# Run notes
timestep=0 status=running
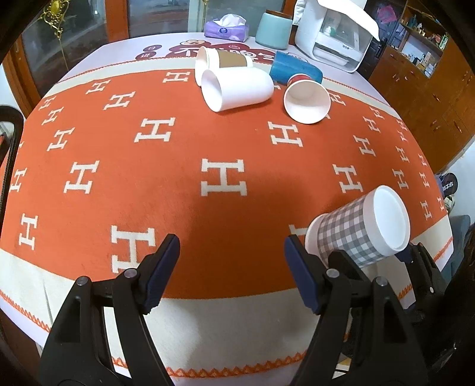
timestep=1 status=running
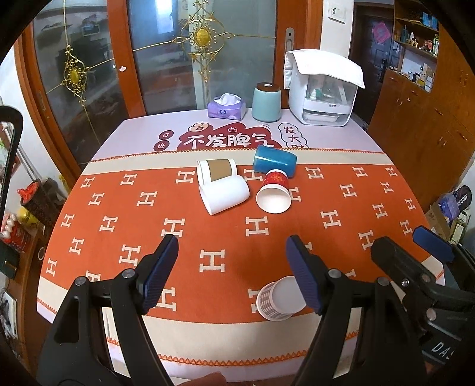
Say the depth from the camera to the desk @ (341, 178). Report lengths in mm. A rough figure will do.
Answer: ~461mm
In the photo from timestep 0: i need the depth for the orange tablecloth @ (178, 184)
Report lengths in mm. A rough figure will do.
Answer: ~180mm
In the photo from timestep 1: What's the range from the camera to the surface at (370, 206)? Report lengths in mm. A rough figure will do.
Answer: ~391mm
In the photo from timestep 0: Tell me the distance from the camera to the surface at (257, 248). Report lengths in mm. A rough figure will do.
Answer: ~160mm
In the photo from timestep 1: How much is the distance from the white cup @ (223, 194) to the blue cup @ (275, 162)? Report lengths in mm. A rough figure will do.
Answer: ~155mm
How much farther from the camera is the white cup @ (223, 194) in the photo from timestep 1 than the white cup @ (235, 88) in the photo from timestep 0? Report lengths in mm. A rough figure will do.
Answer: 155mm
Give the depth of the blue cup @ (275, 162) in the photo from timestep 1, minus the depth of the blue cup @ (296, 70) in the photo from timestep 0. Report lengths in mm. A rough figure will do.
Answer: 150mm
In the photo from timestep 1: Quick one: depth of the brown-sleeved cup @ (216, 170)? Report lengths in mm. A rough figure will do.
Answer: ~401mm
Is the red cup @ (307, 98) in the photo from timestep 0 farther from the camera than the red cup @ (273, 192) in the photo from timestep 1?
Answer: no
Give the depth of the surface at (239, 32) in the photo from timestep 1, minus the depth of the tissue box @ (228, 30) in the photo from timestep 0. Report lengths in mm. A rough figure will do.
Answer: 116mm
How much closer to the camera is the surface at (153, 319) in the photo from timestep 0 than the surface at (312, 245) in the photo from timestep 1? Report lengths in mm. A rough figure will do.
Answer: 221mm
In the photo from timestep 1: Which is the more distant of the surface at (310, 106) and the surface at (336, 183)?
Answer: the surface at (310, 106)
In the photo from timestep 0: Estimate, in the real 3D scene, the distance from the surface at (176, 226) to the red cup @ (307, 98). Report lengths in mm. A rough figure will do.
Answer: ~249mm
